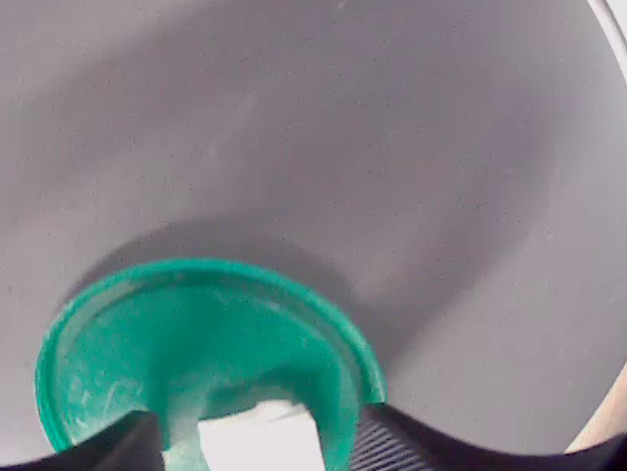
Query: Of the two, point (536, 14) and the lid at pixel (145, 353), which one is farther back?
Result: Point (536, 14)
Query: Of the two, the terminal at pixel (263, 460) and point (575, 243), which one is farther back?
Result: Point (575, 243)
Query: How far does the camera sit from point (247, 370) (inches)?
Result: About 3.6 inches
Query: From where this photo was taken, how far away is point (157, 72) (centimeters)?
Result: About 8.6 centimeters
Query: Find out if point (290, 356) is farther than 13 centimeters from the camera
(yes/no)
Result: No
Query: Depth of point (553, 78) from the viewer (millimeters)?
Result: About 113 millimeters
